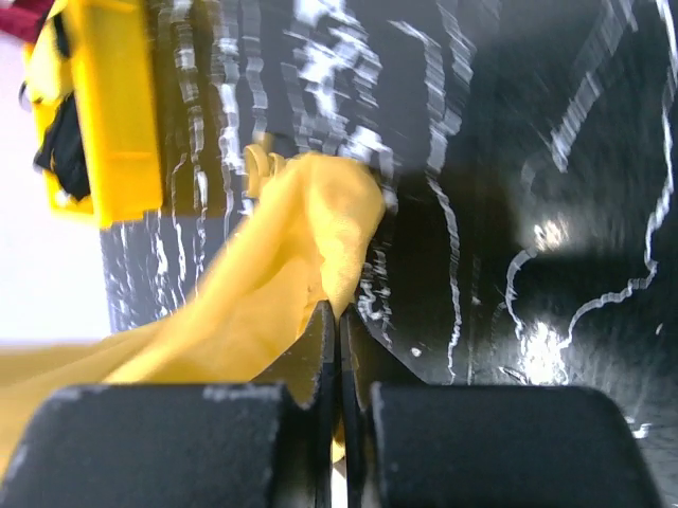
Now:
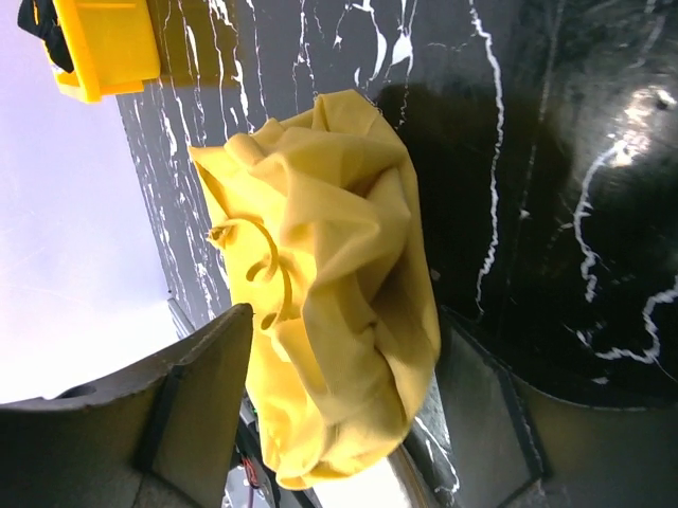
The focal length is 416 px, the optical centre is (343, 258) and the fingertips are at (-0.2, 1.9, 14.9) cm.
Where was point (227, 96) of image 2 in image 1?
[232, 225]
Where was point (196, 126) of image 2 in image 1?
[194, 248]
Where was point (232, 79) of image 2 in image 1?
[238, 213]
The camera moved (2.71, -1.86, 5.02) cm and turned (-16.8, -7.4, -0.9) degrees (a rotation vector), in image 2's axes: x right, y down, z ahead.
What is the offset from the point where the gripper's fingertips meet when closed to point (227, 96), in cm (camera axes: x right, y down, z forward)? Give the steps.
In image 1: (232, 225)
Lens distortion: small
Without the rotation = (232, 225) rotated by (16.8, 7.4, 0.9) degrees = (284, 97)
Disparity in x = 284 - 227 = 57 px
Pixels from centre = 284 - 343 = -59 px
Depth = (focal length * move right - pixels from centre * move ahead) / disparity = (416 * 2.71 - (-59) * 5.02) / 57 = (1127.36 - (-296.18)) / 57 = 1423.54 / 57 = 25.0 cm
Right of the camera = (x - centre x) * depth / focal length = (227 - 343) * 25.0 / 416 = -7.0 cm
Down from the camera = (y - centre y) * depth / focal length = (96 - 258) * 25.0 / 416 = -9.7 cm
From the fingertips = (right, down, depth) - fingertips = (-7.0, -9.7, 25.0) - (-0.2, 1.9, 14.9) = (-6.8, -11.6, 10.1) cm
Is that point where the fingertips would close? no
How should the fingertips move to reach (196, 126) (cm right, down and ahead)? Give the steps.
In image 1: (194, 248)
Lens distortion: small
Without the rotation = (194, 248) rotated by (16.8, 7.4, 0.9) degrees = (248, 122)
Disparity in x = 248 - 196 = 52 px
Pixels from centre = 248 - 343 = -95 px
Depth = (focal length * move right - pixels from centre * move ahead) / disparity = (416 * 2.71 - (-95) * 5.02) / 52 = (1127.36 - (-476.9)) / 52 = 1604.26 / 52 = 30.9 cm
Right of the camera = (x - centre x) * depth / focal length = (196 - 343) * 30.9 / 416 = -10.9 cm
Down from the camera = (y - centre y) * depth / focal length = (126 - 258) * 30.9 / 416 = -9.8 cm
From the fingertips = (right, down, depth) - fingertips = (-10.9, -9.8, 30.9) - (-0.2, 1.9, 14.9) = (-10.7, -11.7, 16.0) cm
Is that point where the fingertips would close? no
